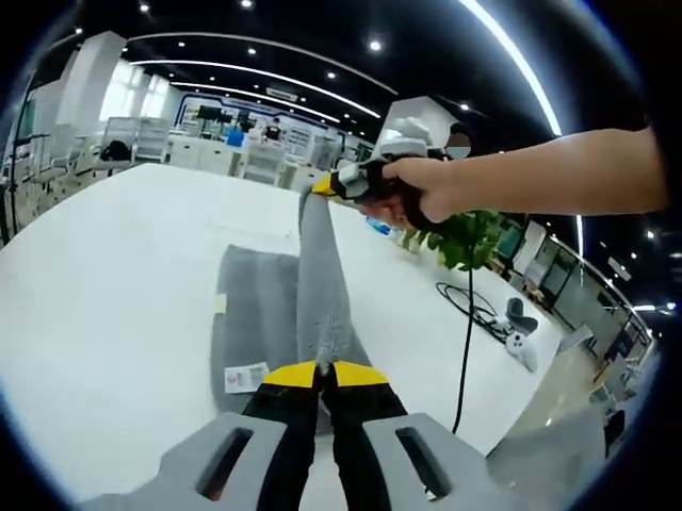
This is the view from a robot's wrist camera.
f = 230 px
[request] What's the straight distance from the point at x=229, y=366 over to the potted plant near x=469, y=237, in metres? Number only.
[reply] 0.719
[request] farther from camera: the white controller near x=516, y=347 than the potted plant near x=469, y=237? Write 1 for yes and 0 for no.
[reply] 0
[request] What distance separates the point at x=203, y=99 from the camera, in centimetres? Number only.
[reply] 419.2
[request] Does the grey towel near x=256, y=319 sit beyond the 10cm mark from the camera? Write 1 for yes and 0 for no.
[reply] 1
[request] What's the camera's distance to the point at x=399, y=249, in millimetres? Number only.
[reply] 863
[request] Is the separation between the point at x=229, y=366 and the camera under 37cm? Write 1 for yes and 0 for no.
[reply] 1
